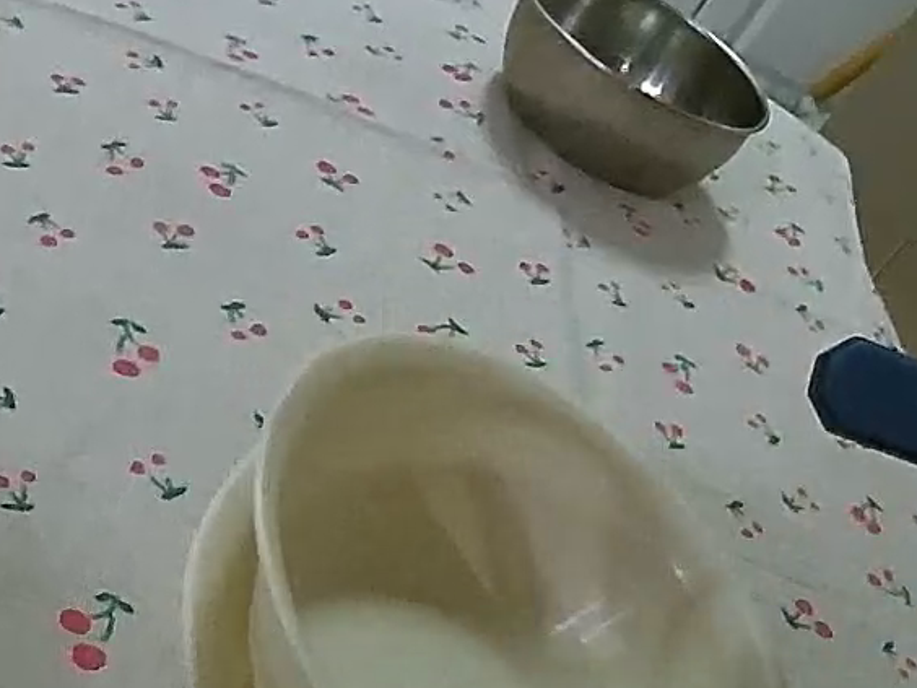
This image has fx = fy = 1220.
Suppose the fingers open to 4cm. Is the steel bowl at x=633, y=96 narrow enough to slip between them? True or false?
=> false
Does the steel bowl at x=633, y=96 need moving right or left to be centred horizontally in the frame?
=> left
